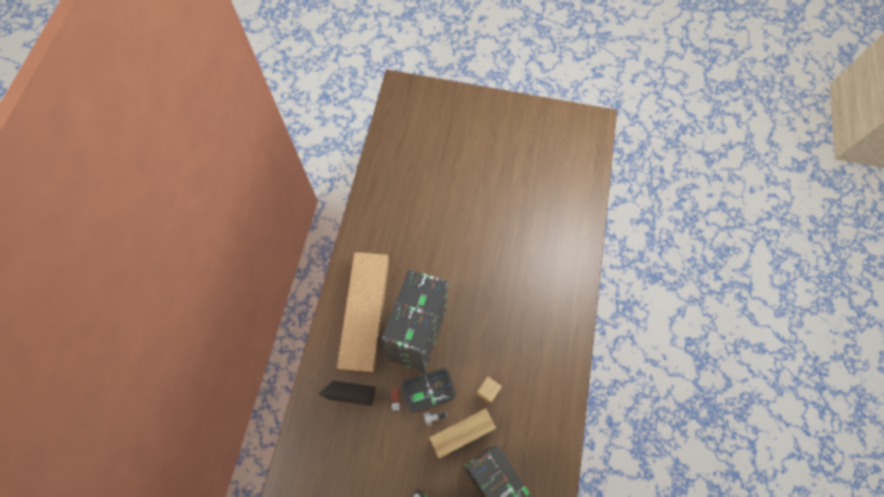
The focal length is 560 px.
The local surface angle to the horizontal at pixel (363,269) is 0°.
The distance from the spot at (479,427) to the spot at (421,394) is 11.9 cm.
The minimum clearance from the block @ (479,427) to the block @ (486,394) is 1.4 cm.
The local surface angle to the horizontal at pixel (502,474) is 0°.
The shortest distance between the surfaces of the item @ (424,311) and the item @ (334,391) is 5.1 cm.
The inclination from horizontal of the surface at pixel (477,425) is 0°.
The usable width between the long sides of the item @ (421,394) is 4.5 cm.
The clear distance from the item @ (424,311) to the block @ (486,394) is 9.9 cm.
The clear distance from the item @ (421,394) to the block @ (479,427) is 4.1 cm.
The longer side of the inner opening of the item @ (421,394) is 7.6 cm.
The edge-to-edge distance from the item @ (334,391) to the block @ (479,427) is 11.6 cm.
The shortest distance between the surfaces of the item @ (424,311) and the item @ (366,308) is 2.4 cm.
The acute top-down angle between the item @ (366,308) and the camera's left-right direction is 85°.
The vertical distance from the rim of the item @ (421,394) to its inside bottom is 0.8 cm.
